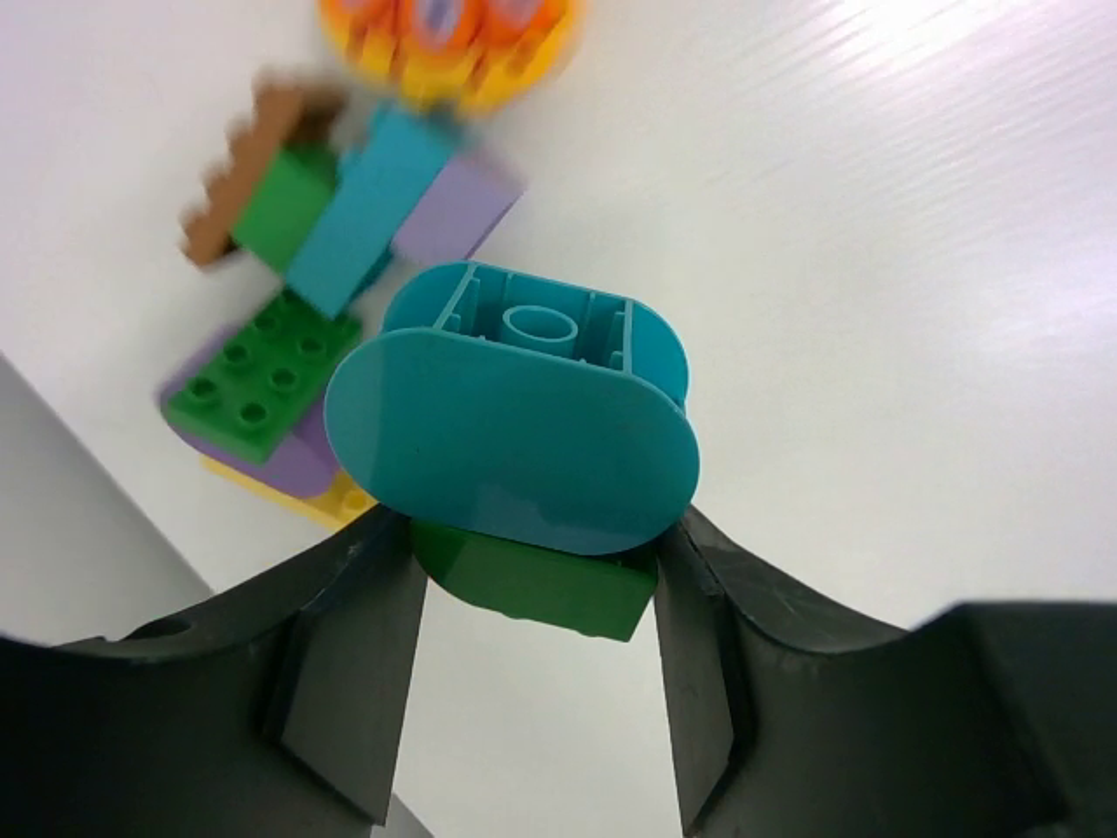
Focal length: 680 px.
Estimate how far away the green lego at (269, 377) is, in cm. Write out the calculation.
Real span: about 3.2 cm
Endpoints: (227, 342), (306, 407)
Span in the image = sqrt((306 - 227)^2 + (407 - 342)^2) = 102 px
Distance = focal length * real span / span in the image = 680 * 3.2 / 102 = 21.3 cm
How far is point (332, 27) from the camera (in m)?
0.18
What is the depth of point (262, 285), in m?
0.25
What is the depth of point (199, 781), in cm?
6.2
